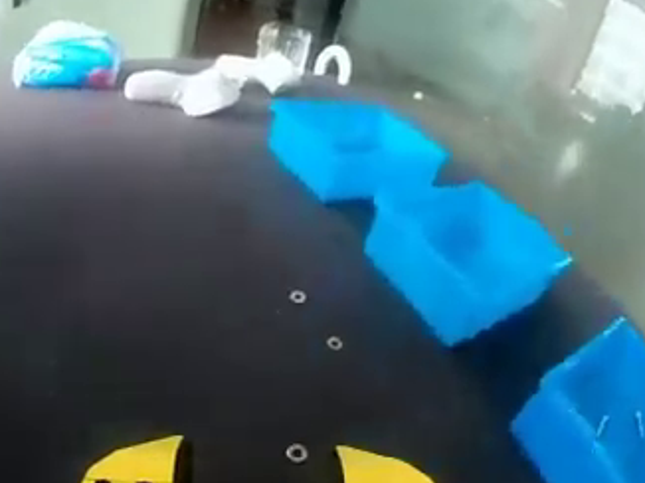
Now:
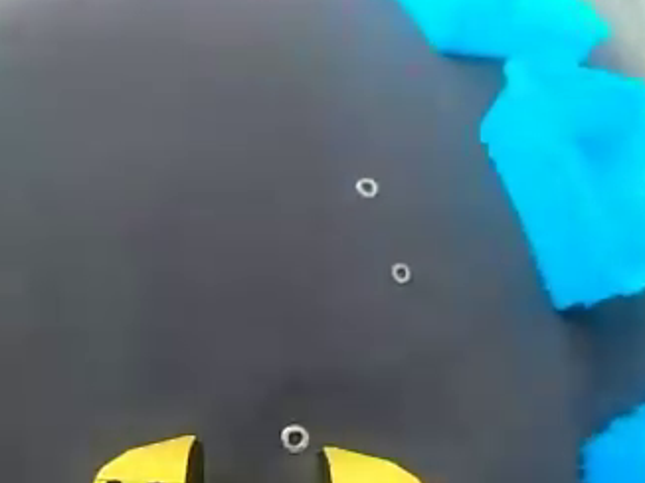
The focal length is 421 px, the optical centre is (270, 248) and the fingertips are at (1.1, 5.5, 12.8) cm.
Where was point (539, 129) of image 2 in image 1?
[407, 235]
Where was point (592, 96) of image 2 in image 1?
[443, 204]
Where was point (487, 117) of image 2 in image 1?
[368, 239]
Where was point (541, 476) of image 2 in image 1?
[477, 459]
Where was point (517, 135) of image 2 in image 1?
[391, 243]
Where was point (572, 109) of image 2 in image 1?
[430, 217]
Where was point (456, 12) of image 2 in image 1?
[332, 170]
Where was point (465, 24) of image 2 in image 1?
[340, 177]
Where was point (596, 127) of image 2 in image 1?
[450, 224]
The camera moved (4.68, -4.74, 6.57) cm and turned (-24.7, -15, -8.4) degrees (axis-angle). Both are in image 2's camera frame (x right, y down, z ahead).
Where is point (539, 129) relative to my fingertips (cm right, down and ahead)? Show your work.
In image 1: (407, 235)
Lens distortion: too large to triangulate
Depth: about 15.7 cm
Right of the camera: about 12.2 cm
Down from the camera: about -5.4 cm
From the fingertips = (right, down, depth) - fingertips = (12.2, -5.4, 15.7) - (1.1, 5.5, 12.8) = (11.1, -10.9, 2.9) cm
Between the fingers? no
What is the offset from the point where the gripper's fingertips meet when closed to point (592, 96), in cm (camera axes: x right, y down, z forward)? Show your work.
In image 1: (443, 204)
Lens distortion: too large to triangulate
Depth: about 18.4 cm
Right of the camera: about 19.3 cm
Down from the camera: about -9.1 cm
From the fingertips = (right, down, depth) - fingertips = (19.3, -9.1, 18.4) - (1.1, 5.5, 12.8) = (18.2, -14.6, 5.6) cm
Between the fingers? no
